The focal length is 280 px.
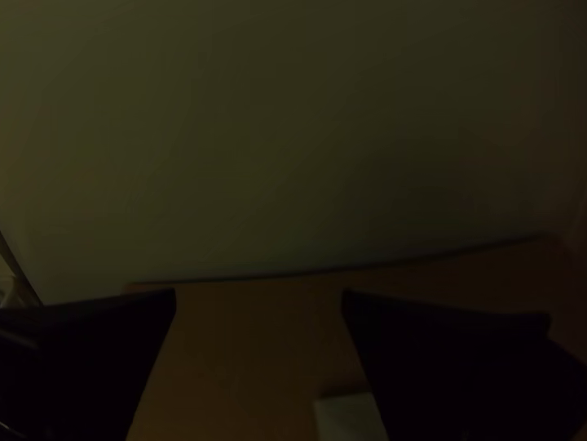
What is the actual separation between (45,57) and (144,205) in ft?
1.036

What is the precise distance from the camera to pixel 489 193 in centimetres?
52.6

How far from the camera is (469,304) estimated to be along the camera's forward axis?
0.467 m

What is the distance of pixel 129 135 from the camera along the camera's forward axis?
0.356m

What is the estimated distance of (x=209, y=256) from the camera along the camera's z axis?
51.2cm

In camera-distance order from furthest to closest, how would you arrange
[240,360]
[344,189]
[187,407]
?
[344,189] → [240,360] → [187,407]

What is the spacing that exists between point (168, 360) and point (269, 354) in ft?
0.548

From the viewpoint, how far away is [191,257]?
0.508 m

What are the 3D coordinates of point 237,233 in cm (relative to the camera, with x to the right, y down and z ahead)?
(-9.8, 2.4, 49.2)

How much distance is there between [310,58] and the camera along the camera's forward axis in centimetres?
33.9

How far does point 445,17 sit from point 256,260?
0.557 m

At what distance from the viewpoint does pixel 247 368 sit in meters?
0.387

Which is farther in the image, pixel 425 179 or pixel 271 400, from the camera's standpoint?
pixel 425 179

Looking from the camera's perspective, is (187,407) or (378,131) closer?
(187,407)

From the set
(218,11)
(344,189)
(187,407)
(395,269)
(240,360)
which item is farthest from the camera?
(395,269)

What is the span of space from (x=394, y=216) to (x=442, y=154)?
15.2cm

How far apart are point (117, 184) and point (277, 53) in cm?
32.3

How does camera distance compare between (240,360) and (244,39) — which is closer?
(244,39)

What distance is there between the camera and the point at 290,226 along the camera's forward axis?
19.68 inches

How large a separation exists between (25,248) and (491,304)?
1.039 metres

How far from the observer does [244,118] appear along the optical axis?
376 mm

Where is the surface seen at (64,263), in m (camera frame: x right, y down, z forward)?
(-0.507, 0.097, 0.473)

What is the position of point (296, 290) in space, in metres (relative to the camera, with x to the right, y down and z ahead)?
(0.007, 0.130, 0.516)
